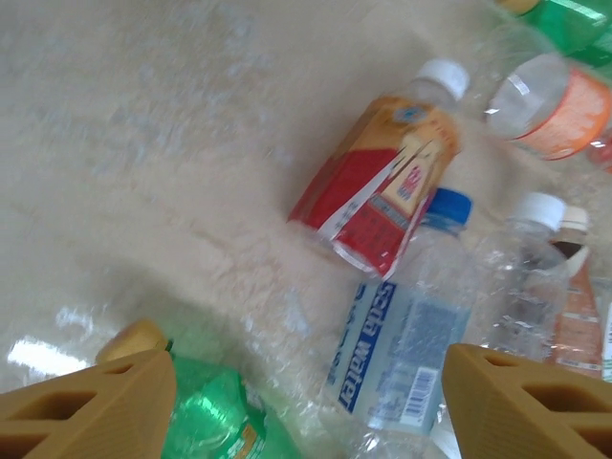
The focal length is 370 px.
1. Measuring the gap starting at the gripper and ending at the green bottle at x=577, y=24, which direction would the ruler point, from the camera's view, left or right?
right
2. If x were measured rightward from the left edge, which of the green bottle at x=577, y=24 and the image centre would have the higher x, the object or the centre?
the object
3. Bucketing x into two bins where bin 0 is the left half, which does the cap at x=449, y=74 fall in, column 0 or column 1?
column 1
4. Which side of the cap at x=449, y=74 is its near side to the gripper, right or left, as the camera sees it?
left
